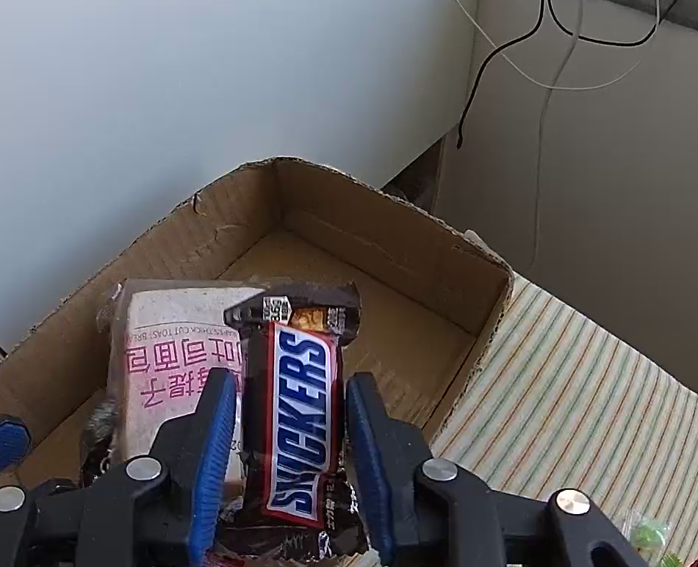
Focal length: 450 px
How far into the scene is the surface at (300, 494), counting from the camera?
9.9 cm
Of the two, the surface at (562, 374) and the surface at (531, 13), which one is farther back?
the surface at (531, 13)
What is the depth value of the surface at (368, 454)?
9.0 cm
